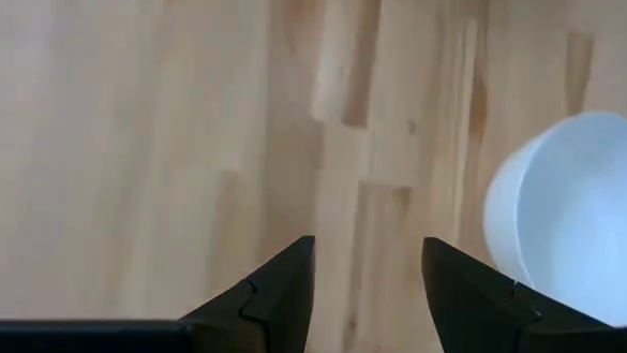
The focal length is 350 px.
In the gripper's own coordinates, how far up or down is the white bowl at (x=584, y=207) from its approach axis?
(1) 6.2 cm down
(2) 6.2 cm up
1
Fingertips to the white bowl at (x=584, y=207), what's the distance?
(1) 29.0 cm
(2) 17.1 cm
1
